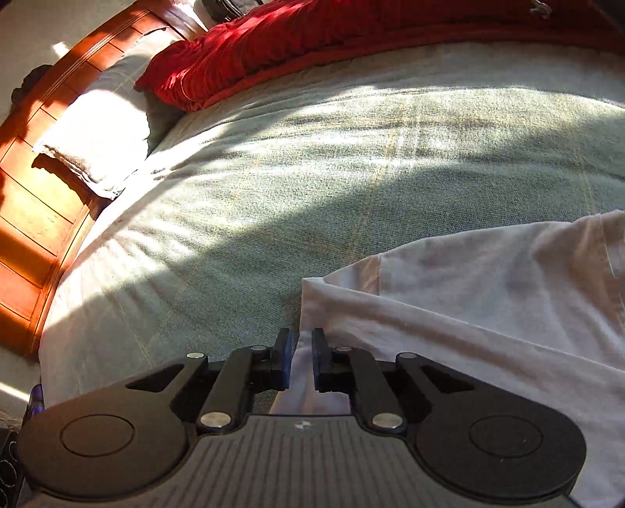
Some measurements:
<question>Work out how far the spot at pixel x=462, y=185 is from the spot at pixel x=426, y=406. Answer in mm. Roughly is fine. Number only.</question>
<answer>157</answer>
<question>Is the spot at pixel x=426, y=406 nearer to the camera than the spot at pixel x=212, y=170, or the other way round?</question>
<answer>spot at pixel x=426, y=406</answer>
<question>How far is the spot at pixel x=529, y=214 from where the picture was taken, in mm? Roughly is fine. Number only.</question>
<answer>130</answer>
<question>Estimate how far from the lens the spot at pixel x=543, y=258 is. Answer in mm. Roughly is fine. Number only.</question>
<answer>112</answer>
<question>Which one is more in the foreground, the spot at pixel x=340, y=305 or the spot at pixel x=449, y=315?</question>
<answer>spot at pixel x=449, y=315</answer>
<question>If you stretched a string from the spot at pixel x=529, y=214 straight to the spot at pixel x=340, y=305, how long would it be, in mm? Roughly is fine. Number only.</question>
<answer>128</answer>
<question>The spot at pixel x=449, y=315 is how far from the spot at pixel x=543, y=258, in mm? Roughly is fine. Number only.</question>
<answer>62</answer>
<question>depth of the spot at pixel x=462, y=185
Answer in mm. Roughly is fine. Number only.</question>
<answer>166</answer>
